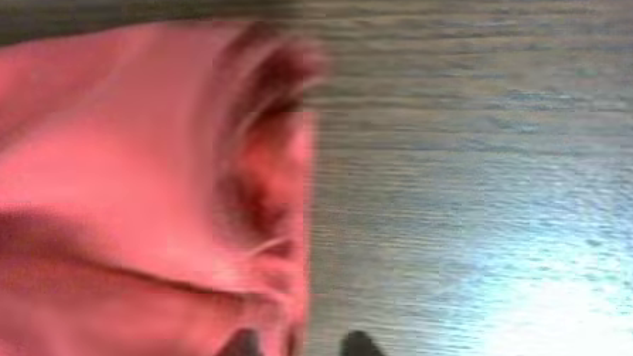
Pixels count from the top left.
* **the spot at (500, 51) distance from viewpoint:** 129 mm.
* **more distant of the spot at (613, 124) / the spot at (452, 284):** The spot at (452, 284).
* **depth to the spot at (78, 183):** 153 mm.
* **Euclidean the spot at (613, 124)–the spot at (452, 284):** 68 mm.
